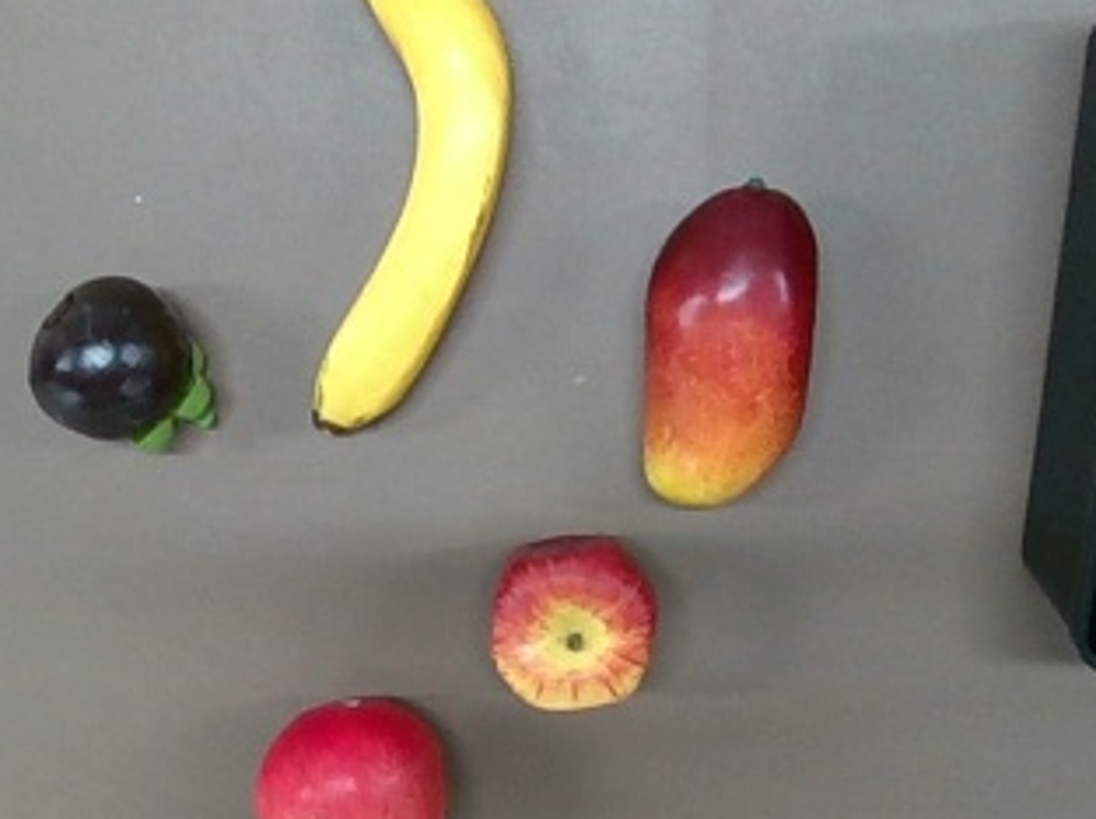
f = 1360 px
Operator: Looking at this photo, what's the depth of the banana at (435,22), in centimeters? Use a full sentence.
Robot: Looking through the camera, the banana at (435,22) is about 49.4cm away.
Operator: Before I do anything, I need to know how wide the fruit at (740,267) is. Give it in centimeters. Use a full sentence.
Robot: Edge to edge, the fruit at (740,267) spans 6.2cm.
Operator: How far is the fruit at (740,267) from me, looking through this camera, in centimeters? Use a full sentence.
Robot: The fruit at (740,267) appears at a camera distance of 48.4cm.
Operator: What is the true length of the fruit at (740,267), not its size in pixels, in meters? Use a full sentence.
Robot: In real life, the fruit at (740,267) is about 0.116m long.
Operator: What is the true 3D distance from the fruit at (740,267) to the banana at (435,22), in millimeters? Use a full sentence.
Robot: The straight-line distance between the fruit at (740,267) and the banana at (435,22) is 143mm.
